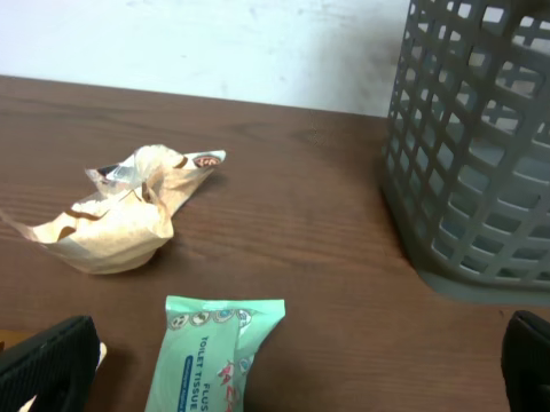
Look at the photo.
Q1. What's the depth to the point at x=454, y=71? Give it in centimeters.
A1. About 25.7 cm.

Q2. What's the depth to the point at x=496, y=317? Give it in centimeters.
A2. About 31.0 cm.

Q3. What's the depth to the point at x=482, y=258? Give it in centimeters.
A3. About 27.1 cm.

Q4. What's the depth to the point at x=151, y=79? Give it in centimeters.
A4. About 58.5 cm.

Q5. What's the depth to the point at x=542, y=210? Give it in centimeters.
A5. About 23.3 cm.

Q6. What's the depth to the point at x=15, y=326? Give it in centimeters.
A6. About 25.3 cm.

